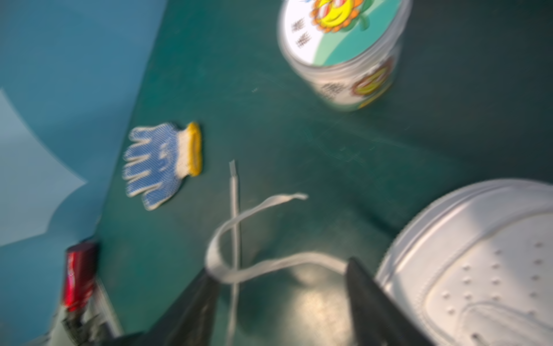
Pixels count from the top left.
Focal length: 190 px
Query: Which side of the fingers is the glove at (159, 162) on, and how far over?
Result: left: 8.1 inches
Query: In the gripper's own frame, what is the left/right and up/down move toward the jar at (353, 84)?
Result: right: 2.3 inches / up: 2.7 inches
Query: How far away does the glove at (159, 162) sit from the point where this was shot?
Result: 13.3 inches
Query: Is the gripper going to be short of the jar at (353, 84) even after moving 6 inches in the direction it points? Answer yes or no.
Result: no
